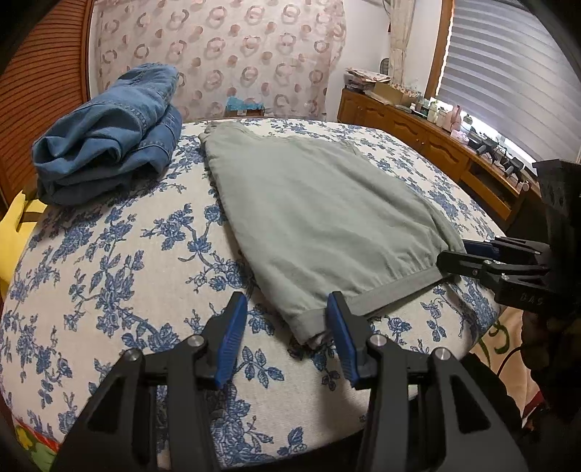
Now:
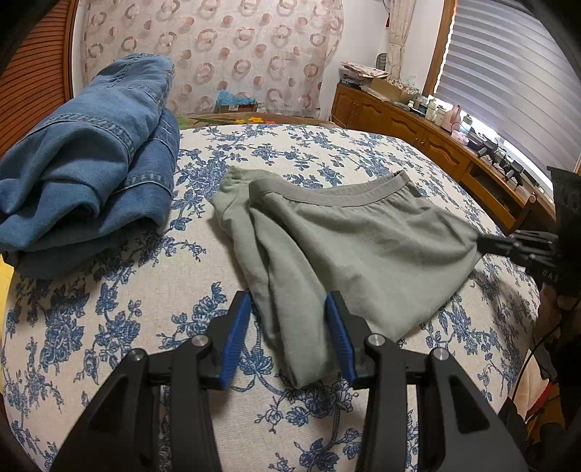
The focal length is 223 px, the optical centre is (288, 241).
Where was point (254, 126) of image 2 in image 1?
[243, 120]
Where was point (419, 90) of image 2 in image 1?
[421, 92]
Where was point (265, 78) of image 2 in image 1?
[273, 84]
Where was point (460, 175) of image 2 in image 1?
[459, 173]
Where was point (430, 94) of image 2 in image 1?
[432, 97]
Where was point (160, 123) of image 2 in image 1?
[166, 114]
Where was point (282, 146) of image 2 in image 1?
[261, 132]
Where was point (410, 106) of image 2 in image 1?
[412, 109]
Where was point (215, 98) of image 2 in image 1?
[224, 104]
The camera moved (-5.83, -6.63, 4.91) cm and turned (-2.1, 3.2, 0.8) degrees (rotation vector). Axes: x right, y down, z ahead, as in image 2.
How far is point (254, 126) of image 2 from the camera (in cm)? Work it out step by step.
Match in image 1: (243, 120)
Lens distortion: too large to triangulate
Depth by eye ≈ 32.3 cm
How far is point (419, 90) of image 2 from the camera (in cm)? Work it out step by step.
Match in image 1: (421, 92)
Lens distortion: too large to triangulate
Depth by eye ≈ 138.2 cm
